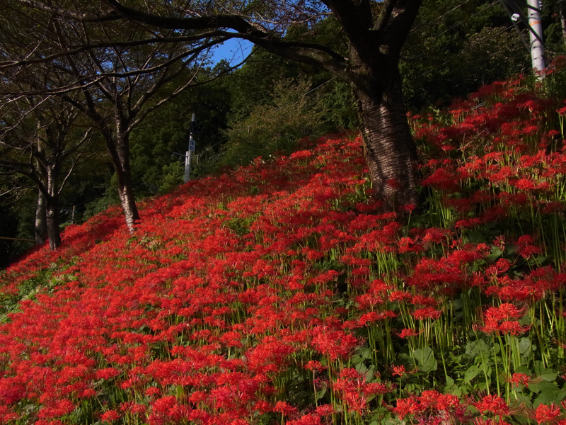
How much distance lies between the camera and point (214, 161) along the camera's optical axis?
2044 centimetres

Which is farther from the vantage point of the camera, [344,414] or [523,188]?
[523,188]

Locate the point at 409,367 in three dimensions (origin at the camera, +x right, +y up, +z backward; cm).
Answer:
(82, -101, -273)

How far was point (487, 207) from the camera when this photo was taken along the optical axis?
4.29m

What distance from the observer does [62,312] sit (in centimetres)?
562

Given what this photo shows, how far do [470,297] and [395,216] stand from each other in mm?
1200

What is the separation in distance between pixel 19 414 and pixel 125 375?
91cm

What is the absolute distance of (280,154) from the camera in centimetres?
1020

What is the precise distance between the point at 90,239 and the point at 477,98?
1014 centimetres

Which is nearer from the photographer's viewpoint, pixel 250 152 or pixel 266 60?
pixel 266 60

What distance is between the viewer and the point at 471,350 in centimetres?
272

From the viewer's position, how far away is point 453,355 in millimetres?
2814

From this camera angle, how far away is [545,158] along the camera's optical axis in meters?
3.92

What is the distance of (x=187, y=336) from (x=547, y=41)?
92.3 feet

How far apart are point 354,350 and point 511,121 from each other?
4.39 meters

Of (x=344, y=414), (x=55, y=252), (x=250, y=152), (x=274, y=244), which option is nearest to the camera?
(x=344, y=414)

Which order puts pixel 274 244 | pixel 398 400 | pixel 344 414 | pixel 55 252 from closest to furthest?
pixel 398 400 → pixel 344 414 → pixel 274 244 → pixel 55 252

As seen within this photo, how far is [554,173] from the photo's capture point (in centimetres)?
379

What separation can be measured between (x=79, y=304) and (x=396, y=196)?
14.2ft

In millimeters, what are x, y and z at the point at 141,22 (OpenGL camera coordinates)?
(-1699, 2287, -5039)

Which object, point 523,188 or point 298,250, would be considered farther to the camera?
point 298,250

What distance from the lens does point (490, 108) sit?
22.3ft

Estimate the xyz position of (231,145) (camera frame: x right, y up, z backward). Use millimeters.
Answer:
(-2426, 3162, -19797)
